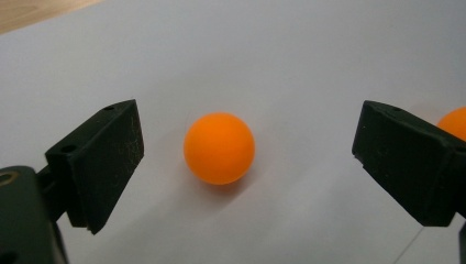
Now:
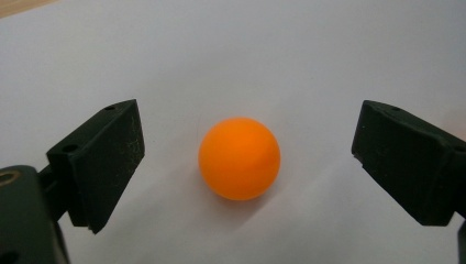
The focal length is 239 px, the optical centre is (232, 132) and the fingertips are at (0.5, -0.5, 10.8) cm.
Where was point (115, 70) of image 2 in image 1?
[113, 76]
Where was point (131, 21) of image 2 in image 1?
[127, 31]
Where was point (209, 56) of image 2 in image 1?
[200, 62]
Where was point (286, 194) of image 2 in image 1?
[265, 180]
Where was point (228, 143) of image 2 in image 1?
[209, 135]
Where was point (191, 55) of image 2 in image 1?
[183, 61]
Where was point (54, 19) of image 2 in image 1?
[56, 31]
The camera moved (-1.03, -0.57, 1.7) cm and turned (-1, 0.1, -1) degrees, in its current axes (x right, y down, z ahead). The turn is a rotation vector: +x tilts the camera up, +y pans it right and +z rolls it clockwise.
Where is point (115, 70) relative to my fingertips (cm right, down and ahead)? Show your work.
Match in image 1: (113, 76)
Lens distortion: small
Without the rotation = (113, 76) rotated by (1, -0.1, 1) degrees = (113, 69)
Parallax in x = 113 - 115 = -2 px, too small to triangulate
Depth by eye ≈ 16.1 cm
Right of the camera = (x - centre x) × depth / focal length = (115 - 232) × 16.1 / 239 = -7.9 cm
Down from the camera = (y - centre y) × depth / focal length = (70 - 132) × 16.1 / 239 = -4.2 cm
From the fingertips = (right, down, depth) - fingertips = (-7.9, -4.2, 16.1) - (0.5, -0.5, 10.8) = (-8.4, -3.7, 5.3) cm
Between the fingers? no
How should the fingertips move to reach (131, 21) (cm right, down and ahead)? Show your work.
Match in image 1: (127, 31)
Lens distortion: small
Without the rotation = (127, 31) rotated by (1, -0.1, 1) degrees = (128, 24)
Parallax in x = 128 - 131 = -3 px, too small to triangulate
Depth by eye ≈ 18.5 cm
Right of the camera = (x - centre x) × depth / focal length = (131 - 232) × 18.5 / 239 = -7.8 cm
Down from the camera = (y - centre y) × depth / focal length = (21 - 132) × 18.5 / 239 = -8.6 cm
From the fingertips = (right, down, depth) - fingertips = (-7.8, -8.6, 18.5) - (0.5, -0.5, 10.8) = (-8.3, -8.1, 7.7) cm
Between the fingers? no
